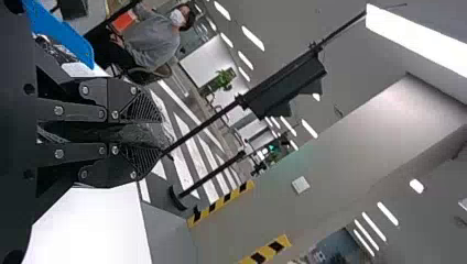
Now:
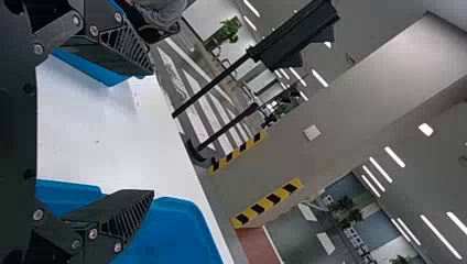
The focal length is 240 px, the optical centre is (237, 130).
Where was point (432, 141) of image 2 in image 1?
[424, 198]
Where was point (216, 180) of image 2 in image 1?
[196, 233]
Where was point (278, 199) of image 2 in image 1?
[262, 259]
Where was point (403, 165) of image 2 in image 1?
[397, 223]
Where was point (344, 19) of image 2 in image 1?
[331, 75]
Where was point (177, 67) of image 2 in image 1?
[168, 110]
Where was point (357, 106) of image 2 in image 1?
[346, 159]
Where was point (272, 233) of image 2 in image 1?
out of view
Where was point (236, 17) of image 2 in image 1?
[231, 68]
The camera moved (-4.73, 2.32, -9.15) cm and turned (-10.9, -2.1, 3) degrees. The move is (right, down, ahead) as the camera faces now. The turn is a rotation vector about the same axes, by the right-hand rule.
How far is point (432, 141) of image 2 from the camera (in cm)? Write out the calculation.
Same point in image 1: (424, 198)
Lens distortion: small
With the camera's turn undone = (424, 198) rotated by (10.9, 2.1, -3) degrees = (434, 142)
Disparity in x = 434 - 432 = 2 px, too small to triangulate
Depth ≈ 368.5 cm
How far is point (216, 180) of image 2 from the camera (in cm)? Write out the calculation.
Same point in image 1: (196, 233)
Lens distortion: small
With the camera's turn undone = (196, 233) rotated by (10.9, 2.1, -3) degrees = (211, 184)
Disparity in x = 211 - 216 = -5 px, too small to triangulate
Depth ≈ 262.2 cm
